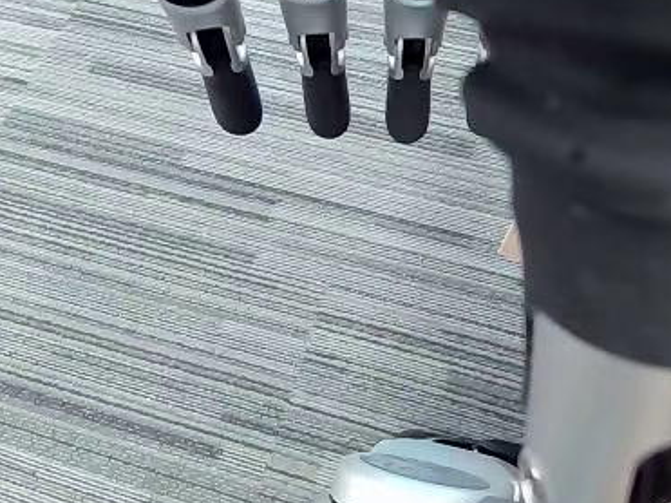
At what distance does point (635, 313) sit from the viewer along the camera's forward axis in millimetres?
47

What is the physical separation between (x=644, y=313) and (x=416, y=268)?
1.895ft

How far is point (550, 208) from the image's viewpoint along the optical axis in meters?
0.05

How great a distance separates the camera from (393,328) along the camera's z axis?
0.60 meters

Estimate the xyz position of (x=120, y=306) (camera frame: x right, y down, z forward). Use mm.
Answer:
(-235, 60, 641)

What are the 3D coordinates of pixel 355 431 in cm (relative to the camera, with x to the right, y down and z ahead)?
(2.2, 18.1, 56.6)

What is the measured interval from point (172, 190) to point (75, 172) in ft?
0.42

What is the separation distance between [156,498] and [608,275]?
60.0cm

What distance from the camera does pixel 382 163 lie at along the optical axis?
673mm

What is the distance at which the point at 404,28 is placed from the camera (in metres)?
0.14

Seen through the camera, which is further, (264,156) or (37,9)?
(37,9)

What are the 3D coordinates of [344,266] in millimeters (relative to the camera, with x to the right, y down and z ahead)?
(12, 17, 630)

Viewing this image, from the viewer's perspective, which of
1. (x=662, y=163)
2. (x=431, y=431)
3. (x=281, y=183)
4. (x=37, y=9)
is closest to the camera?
(x=662, y=163)

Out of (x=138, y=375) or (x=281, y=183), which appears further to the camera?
(x=281, y=183)

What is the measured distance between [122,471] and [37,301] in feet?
0.71

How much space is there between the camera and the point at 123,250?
0.67 metres

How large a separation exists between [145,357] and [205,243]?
0.14m

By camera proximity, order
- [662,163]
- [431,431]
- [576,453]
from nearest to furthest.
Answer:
[662,163] < [576,453] < [431,431]

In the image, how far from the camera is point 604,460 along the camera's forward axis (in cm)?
5.9

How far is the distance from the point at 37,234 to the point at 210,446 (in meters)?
0.33

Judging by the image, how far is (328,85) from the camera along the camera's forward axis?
19.3 cm

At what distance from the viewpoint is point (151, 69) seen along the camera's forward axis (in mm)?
762

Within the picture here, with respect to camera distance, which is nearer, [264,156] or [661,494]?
[661,494]
